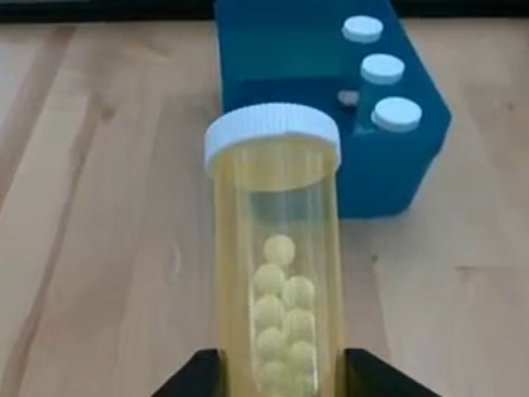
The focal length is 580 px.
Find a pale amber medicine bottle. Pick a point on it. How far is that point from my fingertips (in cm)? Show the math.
Where the fingertips would meet: at (279, 371), depth ≈ 10.9 cm
Pale amber medicine bottle: at (274, 142), depth ≈ 10.5 cm
Forward = object depth - fingertip depth = 10.5 - 10.9 = -0.4 cm
Right of the fingertips ≈ -0.1 cm
Down from the fingertips ≈ -4.2 cm
Straight-line distance = √(forward² + right² + down²) = √((-0.4)² + (-0.1)² + (-4.2)²) = 4.2 cm
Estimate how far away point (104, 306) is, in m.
0.32
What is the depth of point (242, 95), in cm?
44.9
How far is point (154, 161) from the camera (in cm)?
40.2
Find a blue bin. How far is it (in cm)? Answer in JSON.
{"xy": [281, 40], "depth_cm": 44.3}
